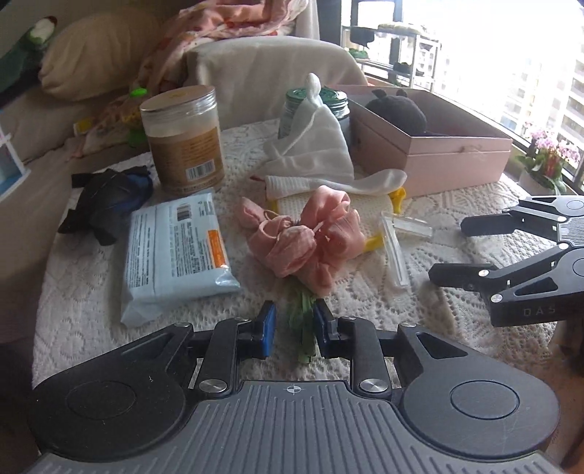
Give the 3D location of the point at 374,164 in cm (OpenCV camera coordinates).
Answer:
(8.6, -8.1, 27.1)

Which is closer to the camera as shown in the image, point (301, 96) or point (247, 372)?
point (247, 372)

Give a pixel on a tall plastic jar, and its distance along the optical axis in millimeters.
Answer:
(183, 138), 213 millimeters

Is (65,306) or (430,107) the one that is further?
(430,107)

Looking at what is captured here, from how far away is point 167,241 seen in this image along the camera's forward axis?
195 millimetres

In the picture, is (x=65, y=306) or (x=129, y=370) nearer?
(x=129, y=370)

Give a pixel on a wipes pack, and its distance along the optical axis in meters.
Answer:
(175, 251), 0.188 meters

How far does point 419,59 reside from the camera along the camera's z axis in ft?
5.54

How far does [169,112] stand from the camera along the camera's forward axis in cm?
19.5

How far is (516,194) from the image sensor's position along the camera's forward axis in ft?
0.91

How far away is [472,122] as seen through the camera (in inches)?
12.13

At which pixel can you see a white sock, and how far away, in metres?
(314, 146), 0.235 metres

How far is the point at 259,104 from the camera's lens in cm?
37.6

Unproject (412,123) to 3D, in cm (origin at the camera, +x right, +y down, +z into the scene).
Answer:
(15.1, -14.9, 29.7)

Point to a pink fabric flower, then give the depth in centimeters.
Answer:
(310, 237), 16.5 centimeters

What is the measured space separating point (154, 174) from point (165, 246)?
0.16 m

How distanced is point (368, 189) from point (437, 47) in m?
2.24

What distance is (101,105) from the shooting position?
0.65 m

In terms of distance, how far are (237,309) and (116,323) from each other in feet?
0.30

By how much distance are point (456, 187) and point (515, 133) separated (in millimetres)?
2009

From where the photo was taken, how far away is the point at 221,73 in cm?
32.0
